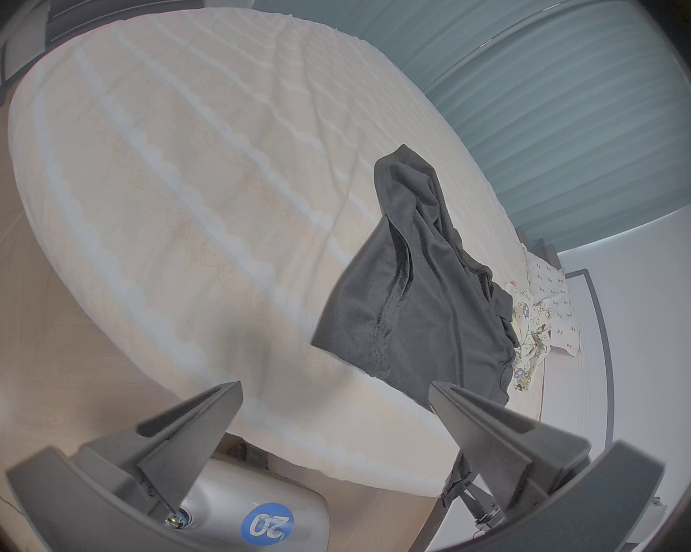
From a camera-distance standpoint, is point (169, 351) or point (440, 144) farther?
point (440, 144)

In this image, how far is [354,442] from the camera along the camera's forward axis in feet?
0.496

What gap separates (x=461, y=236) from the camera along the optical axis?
42.0 centimetres

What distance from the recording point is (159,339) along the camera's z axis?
97mm

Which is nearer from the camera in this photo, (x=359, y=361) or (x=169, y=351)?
(x=169, y=351)

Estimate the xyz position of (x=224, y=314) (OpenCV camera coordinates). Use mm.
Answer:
(-82, 26, 124)

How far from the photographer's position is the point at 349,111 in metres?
0.299

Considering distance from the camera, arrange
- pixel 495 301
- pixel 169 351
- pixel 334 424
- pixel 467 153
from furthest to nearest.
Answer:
pixel 467 153 → pixel 495 301 → pixel 334 424 → pixel 169 351

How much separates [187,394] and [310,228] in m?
0.164

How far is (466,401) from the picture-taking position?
65 mm

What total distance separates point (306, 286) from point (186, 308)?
0.302ft

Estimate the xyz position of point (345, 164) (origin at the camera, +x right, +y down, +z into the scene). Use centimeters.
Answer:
(0.2, -14.1, 24.3)

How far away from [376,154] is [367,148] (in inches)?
0.71

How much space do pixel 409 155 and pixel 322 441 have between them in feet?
1.330

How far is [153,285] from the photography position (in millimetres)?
100

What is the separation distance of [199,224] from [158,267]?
1.69 inches

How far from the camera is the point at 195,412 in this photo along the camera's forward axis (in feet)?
0.172

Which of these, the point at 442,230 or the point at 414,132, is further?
the point at 414,132

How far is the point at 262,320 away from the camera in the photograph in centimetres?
13.8

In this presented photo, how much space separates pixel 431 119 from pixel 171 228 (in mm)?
958

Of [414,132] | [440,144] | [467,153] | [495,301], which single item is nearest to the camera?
[495,301]

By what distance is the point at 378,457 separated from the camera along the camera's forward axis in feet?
0.528

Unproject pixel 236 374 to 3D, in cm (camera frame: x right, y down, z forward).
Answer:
(-7.3, 6.6, 11.7)
